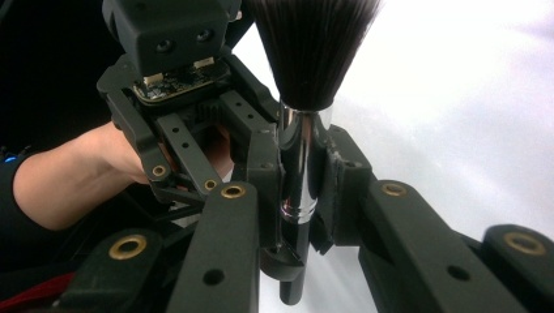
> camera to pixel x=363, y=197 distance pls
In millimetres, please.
Depth: 80 millimetres.
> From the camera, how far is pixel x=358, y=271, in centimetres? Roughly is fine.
Estimated at 17 centimetres.
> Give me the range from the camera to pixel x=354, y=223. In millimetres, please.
83 millimetres from the camera.
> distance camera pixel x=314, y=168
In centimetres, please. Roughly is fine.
The depth is 9 centimetres.
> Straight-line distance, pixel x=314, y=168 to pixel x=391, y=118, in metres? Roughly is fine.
Estimated: 0.14 metres.
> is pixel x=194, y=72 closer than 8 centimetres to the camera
no
